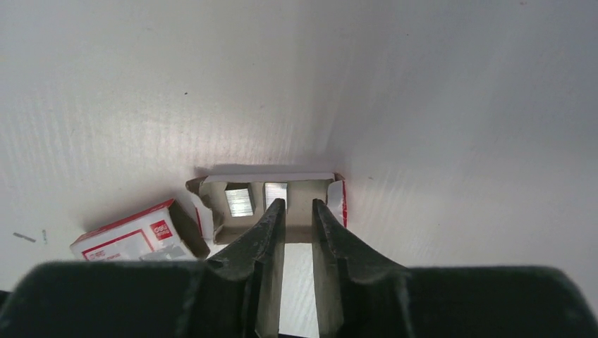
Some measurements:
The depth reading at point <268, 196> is 16 centimeters.
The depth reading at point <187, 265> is 3 centimeters.
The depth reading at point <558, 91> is 13 centimeters.
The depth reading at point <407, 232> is 17 centimeters.
